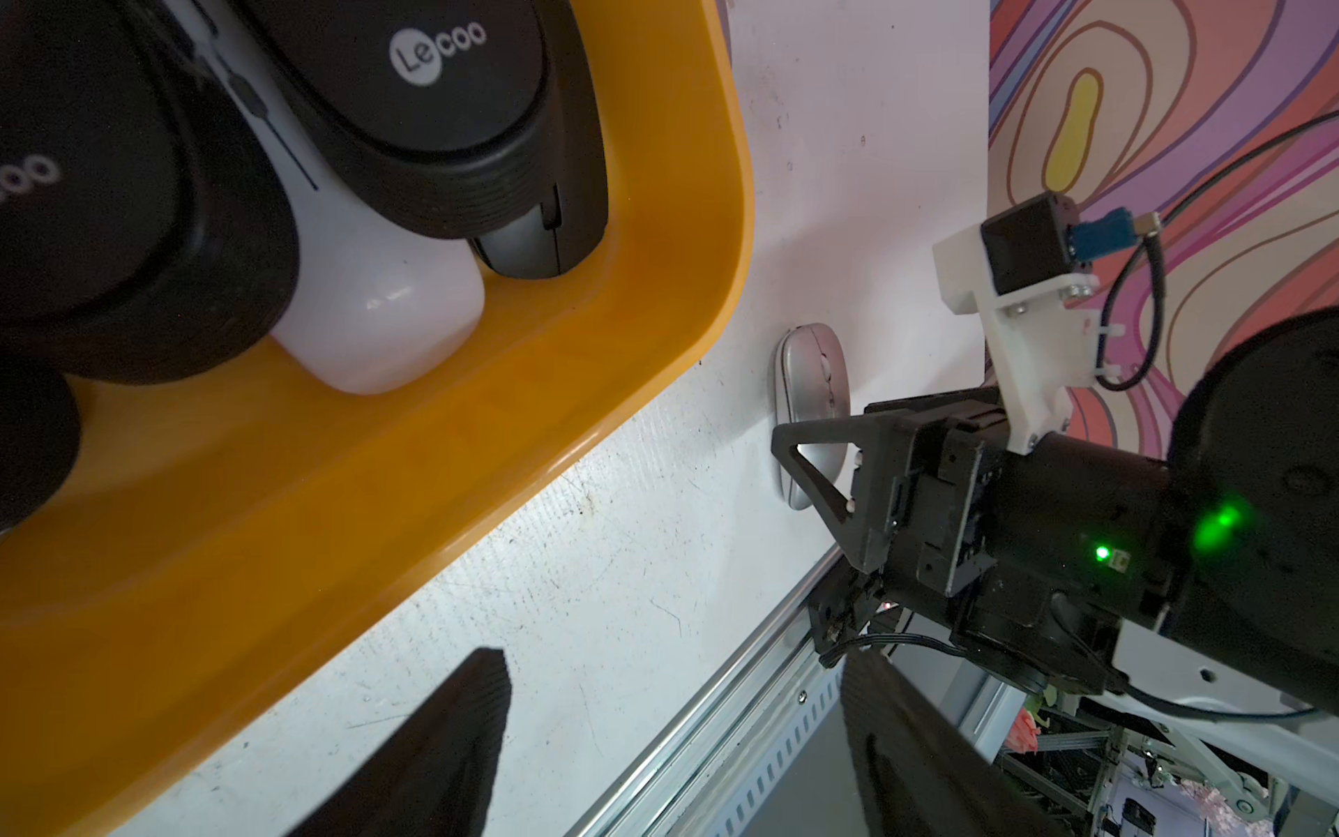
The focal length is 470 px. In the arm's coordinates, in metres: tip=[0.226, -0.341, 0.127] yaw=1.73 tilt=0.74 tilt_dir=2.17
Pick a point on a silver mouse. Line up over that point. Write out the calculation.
Silver mouse: at (811, 381)
Spot straight below the gripper: (484, 510)
Error right in the image ≈ 0.178 m
Error up in the image ≈ 0.035 m
Image right, in the arm's axes = (cos(yaw), sin(yaw)) = (cos(1.73), sin(1.73)) = (-0.159, 0.987)
Image up, in the arm's axes = (-sin(yaw), cos(yaw)) = (-0.987, -0.159)
Move = error right × image right + error up × image up = 0.178 × (-0.159, 0.987) + 0.035 × (-0.987, -0.159) = (-0.063, 0.170) m
Target = tip + move = (0.226, -0.341) + (-0.063, 0.170) = (0.163, -0.171) m
Distance to move = √((-0.063)² + 0.170²) = 0.181 m
Lined up before moving (within 0.02 m)? 0.181 ≥ 0.02, so no
